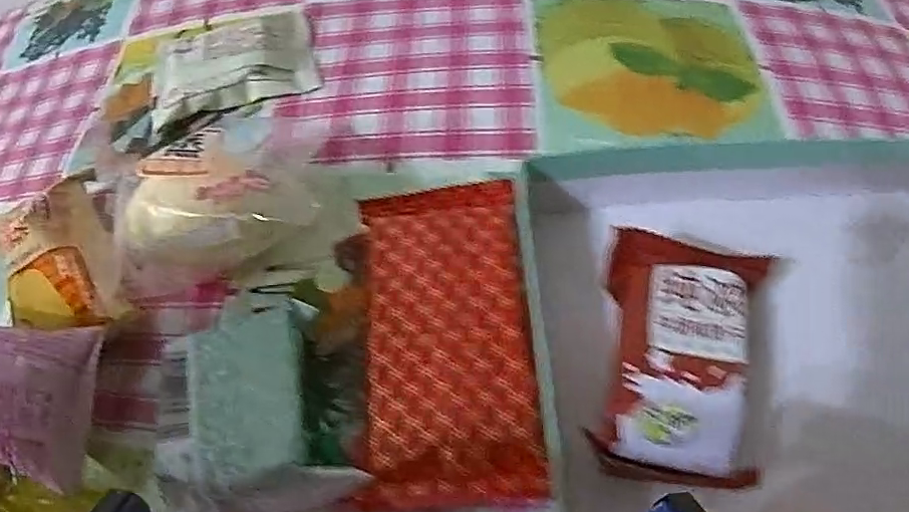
### Would moving the red sachet seen at <682, 352> leftward in the camera view bring it horizontally closer to the pale green packet seen at <240, 402>?
Options: yes | no
yes

### Which direction, left or right, should a viewer glance to move from the red patterned pack over to the red sachet seen at <682, 352> in this picture?
Options: left | right
right

### If this image were displayed mirrored, would the pale green packet seen at <240, 402> show up on the left or right half?
Options: left | right
right

